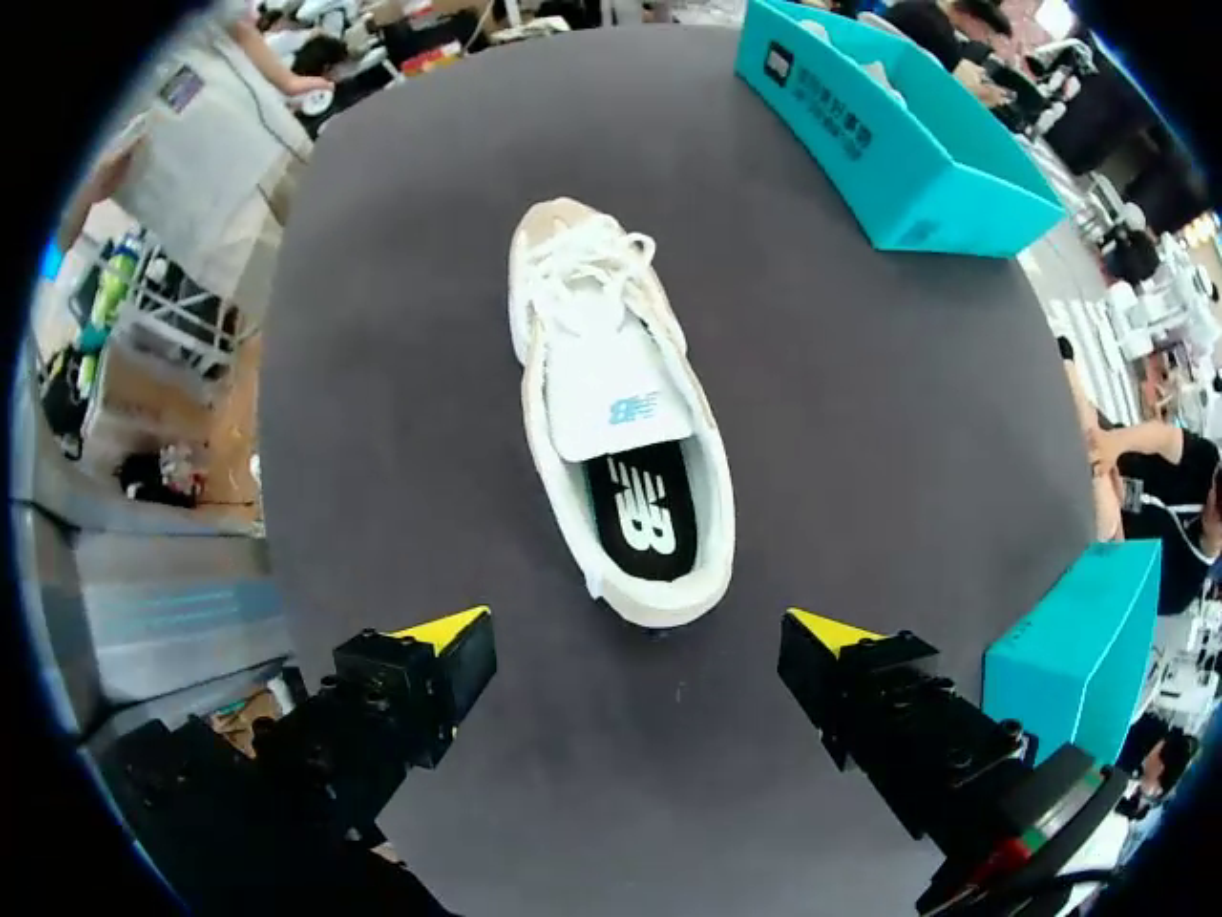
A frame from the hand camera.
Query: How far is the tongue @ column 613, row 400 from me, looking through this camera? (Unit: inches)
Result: I'd estimate 7.0 in.
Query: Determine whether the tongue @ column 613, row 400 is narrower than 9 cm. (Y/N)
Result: Y
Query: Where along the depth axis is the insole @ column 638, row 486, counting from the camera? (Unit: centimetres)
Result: I'd say 23.1 cm.
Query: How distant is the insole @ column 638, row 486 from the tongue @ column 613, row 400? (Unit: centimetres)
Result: Approximately 6.7 cm.
